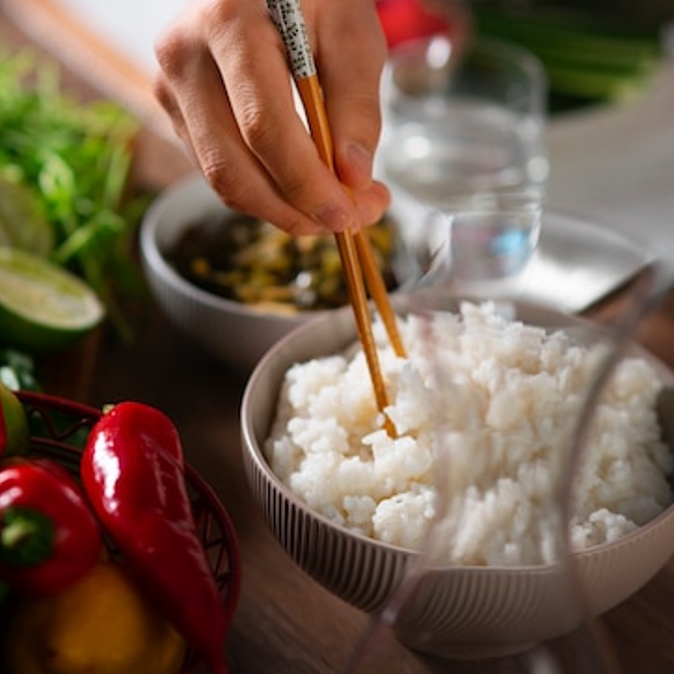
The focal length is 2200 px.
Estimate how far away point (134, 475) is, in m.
0.654
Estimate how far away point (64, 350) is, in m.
0.845
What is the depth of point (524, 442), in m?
0.660
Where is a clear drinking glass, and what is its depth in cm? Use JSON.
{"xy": [492, 607], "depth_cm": 65.6}
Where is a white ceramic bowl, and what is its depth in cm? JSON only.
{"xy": [211, 310], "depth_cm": 82.9}
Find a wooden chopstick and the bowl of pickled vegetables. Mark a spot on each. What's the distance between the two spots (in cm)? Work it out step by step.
Wooden chopstick: pixel (310, 94), depth ~ 70.8 cm
Bowl of pickled vegetables: pixel (256, 269), depth ~ 87.8 cm
Offset across the image ~ 6.8 cm
Depth offset = 87.8 - 70.8 = 17.0 cm
Distance = sqrt(offset across the image**2 + depth offset**2) = sqrt(6.8**2 + 17.0**2) = 18.3 cm
